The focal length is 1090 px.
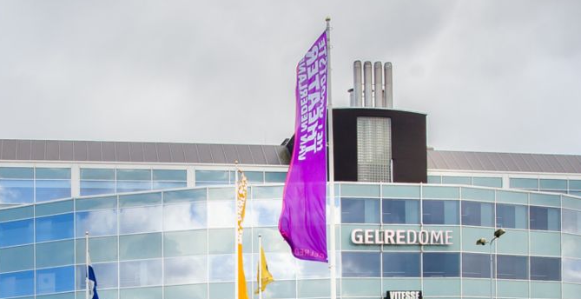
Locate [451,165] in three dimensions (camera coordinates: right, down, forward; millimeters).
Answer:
(10937, 1083, 73392)

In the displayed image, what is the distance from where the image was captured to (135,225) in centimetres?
5665

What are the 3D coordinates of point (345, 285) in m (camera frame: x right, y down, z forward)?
(2.72, 6.76, 53.82)

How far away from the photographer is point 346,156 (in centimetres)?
5886

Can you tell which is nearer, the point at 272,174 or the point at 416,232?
the point at 416,232

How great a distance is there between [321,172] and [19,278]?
3668cm

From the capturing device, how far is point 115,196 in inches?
2252

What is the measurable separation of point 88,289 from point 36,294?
1144 centimetres

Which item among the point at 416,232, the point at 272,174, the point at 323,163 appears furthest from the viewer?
the point at 272,174

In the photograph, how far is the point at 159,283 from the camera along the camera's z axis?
2189 inches

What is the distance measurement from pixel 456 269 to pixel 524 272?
13.2ft

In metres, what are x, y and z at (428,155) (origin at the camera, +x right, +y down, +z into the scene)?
(9.44, 0.38, 73.82)

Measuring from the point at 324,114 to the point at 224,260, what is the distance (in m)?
27.5

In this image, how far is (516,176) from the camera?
242ft

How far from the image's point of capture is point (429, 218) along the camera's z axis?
5479 centimetres

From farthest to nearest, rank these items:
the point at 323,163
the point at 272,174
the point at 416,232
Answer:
the point at 272,174 → the point at 416,232 → the point at 323,163

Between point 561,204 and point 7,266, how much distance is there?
1199 inches

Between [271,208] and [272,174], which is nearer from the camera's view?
[271,208]

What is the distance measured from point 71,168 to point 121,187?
3168mm

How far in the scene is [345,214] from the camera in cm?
5454

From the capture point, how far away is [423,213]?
180ft

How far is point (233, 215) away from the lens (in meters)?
55.3

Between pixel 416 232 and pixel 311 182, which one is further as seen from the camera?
pixel 416 232
